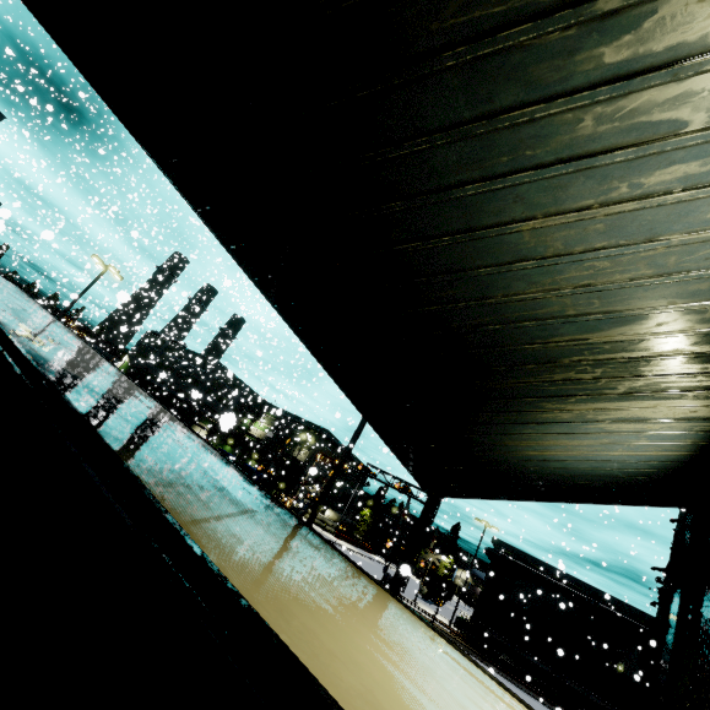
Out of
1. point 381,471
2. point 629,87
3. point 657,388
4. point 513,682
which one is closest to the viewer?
point 629,87

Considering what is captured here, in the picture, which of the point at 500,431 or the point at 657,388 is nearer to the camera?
the point at 657,388

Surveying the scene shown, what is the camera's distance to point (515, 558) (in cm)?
5020

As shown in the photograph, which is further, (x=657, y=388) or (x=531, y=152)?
(x=657, y=388)

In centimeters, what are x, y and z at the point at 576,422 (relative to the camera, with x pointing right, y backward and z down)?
(362, -638, 109)

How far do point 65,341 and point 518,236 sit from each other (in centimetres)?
590

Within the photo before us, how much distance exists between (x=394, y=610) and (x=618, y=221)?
3.56m

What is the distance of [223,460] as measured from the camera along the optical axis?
469 centimetres

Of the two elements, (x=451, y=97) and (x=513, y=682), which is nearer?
(x=451, y=97)

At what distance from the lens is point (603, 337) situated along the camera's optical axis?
4.48m

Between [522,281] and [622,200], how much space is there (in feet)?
3.54

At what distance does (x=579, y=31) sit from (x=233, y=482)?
13.5ft

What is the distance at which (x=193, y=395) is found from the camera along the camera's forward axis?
3.93 m

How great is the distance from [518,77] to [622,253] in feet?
6.24

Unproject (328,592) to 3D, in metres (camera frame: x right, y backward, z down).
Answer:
(-0.15, -2.19, 1.30)

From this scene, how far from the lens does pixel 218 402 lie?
71.6 meters

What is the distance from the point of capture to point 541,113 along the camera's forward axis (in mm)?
2581

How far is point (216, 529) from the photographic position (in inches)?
76.0

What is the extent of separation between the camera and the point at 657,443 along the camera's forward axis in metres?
6.65

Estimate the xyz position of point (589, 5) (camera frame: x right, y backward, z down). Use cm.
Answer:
(129, -209, -193)

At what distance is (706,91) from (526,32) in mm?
1206

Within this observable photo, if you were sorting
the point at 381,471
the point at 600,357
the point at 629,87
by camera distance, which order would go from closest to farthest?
the point at 629,87 → the point at 600,357 → the point at 381,471

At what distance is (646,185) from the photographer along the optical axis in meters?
2.90
